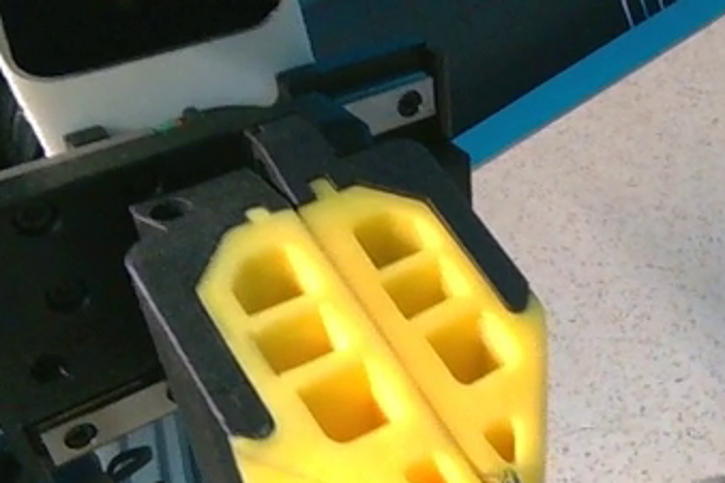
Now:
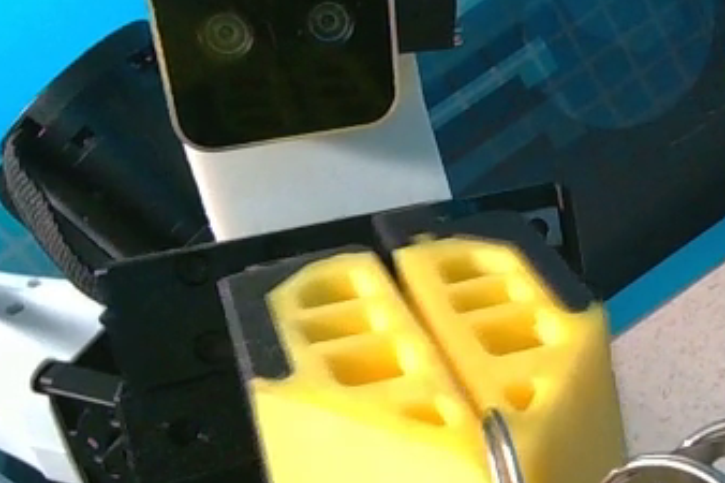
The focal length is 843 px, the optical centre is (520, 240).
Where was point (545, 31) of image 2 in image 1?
out of view
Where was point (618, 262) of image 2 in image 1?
[467, 101]
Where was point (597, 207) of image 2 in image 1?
[449, 41]
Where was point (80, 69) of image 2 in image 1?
moved
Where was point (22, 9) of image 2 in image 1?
out of view
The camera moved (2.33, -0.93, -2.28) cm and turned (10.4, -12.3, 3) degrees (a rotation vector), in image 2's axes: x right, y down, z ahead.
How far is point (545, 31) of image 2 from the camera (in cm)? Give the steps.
In image 1: out of view, so can't triangulate
Depth ~ 73.4 cm
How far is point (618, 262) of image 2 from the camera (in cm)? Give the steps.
In image 1: (467, 101)
Lens distortion: small
With the camera's turn undone = (467, 101) rotated by (-10.4, 12.3, -3) degrees = (646, 253)
Parallax in x = 646 - 618 = 28 px
Pixels from centre = 646 - 520 = 126 px
Depth = (focal length * move right - pixels from centre * move ahead) / parallax = (843 * 2.33 - 126 * (-2.28)) / 28 = (1964.19 - (-287.28)) / 28 = 2251.47 / 28 = 80.4 cm
